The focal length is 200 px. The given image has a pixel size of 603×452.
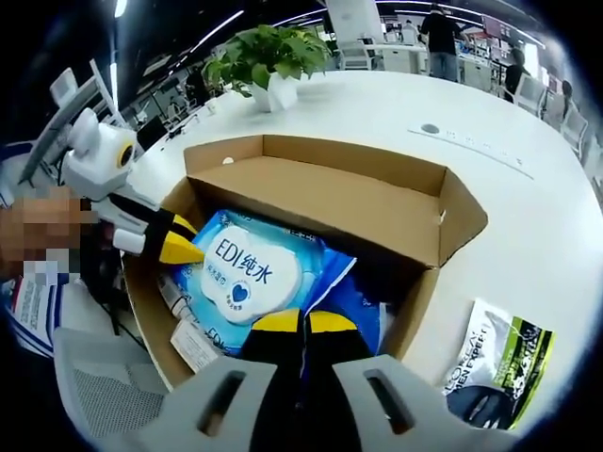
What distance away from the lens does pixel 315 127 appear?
406mm

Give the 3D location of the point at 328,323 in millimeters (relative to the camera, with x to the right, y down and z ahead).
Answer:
(13, 51, 90)

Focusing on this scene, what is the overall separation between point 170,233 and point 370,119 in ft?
1.390

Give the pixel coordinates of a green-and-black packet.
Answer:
(495, 367)

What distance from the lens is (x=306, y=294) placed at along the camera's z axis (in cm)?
12.7

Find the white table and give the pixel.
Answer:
[528,217]

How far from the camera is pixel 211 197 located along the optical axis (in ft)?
0.737

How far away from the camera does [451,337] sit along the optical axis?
11.7 cm

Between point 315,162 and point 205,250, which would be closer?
point 205,250

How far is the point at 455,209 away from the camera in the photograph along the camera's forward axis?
0.112 metres

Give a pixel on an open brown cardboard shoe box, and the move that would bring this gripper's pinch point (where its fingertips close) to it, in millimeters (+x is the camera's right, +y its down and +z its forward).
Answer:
(330, 193), offset (14, -82, 50)

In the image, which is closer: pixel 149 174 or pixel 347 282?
pixel 347 282

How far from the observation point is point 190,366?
0.343 feet

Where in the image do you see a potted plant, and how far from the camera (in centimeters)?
(268, 56), 38.3 centimeters

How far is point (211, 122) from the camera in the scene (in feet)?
2.471

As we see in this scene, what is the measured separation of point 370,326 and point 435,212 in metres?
0.119

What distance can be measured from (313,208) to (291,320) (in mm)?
82

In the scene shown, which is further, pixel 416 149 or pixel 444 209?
pixel 416 149

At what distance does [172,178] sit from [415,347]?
0.649 meters

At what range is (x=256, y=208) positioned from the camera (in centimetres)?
17.0

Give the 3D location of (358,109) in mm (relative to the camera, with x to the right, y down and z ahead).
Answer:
(140, -280, 421)
